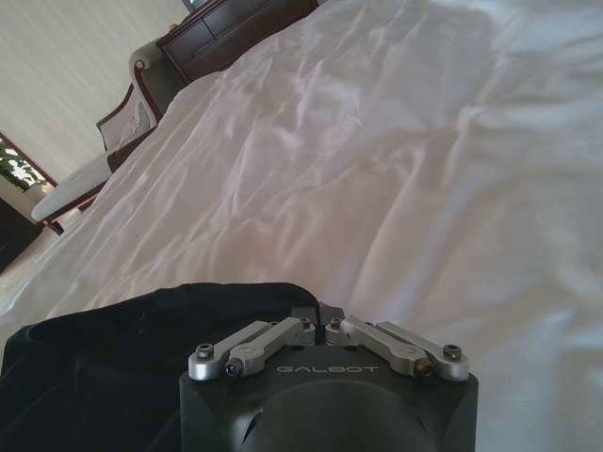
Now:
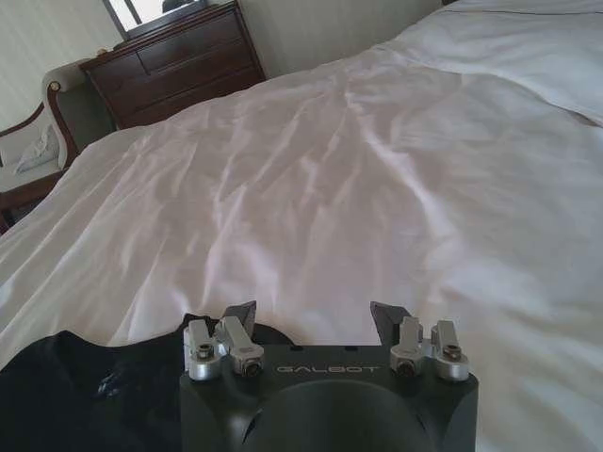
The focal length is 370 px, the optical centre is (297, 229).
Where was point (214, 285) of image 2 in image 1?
[304, 118]
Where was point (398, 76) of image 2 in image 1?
out of view
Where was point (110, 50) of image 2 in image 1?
[180, 23]
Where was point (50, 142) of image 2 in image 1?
[142, 118]
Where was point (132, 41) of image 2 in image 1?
[197, 11]
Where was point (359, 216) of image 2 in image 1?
[425, 42]
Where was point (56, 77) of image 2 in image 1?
[139, 56]
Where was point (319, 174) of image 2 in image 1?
[386, 34]
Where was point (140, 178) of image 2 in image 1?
[227, 94]
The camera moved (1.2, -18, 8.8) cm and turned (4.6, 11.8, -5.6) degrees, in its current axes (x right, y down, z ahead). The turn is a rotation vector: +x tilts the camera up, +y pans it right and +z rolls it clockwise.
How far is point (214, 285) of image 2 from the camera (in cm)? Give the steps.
Match in image 1: (304, 118)
Lens distortion: small
Without the rotation = (304, 118) rotated by (-4.6, -11.8, 5.6) degrees = (237, 146)
Parallax in y = 146 - 285 = -139 px
Pixels from centre = 146 - 229 = -83 px
Depth = (focal length × move down - pixels from centre × move ahead) / parallax = (370 × (-18) - (-83) × 8.8) / (-139) = (-6660 - (-730.4)) / (-139) = -5929.6 / (-139) = 42.7 cm
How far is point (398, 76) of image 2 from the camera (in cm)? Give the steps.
Match in image 1: out of view, so can't triangulate
Depth ≈ 87.0 cm
